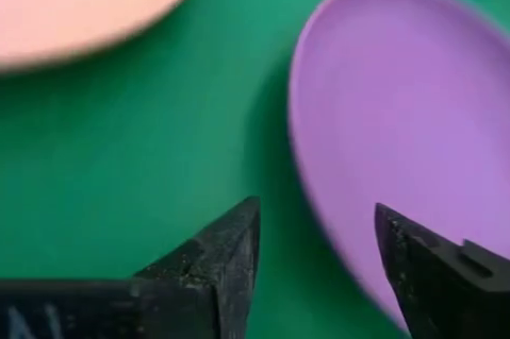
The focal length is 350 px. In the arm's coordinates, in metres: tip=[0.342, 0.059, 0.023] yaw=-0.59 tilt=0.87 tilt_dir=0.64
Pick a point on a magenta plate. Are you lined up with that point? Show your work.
Magenta plate: pixel (434, 130)
Going straight down, the gripper lands at: (276, 228)
Offset right in the picture ≈ 0.093 m
Offset up in the picture ≈ 0.061 m
Picture right, in the arm's axes = (cos(yaw), sin(yaw)) = (cos(-0.59), sin(-0.59)) = (0.831, -0.556)
Picture up, in the arm's axes = (-sin(yaw), cos(yaw)) = (0.556, 0.831)
Move = offset right × picture right + offset up × picture up = 0.093 × (0.831, -0.556) + 0.061 × (0.556, 0.831) = (0.111, -0.001) m
New position = tip + move = (0.342, 0.059) + (0.111, -0.001) = (0.453, 0.058) m
Length of the move = √(0.111² + (-0.001)²) = 0.111 m
Lined up (within 0.02 m)? 0.111 ≥ 0.02, so no
